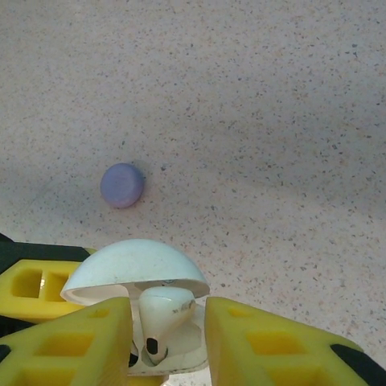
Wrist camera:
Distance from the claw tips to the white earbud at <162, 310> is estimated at 0.5 centimetres.
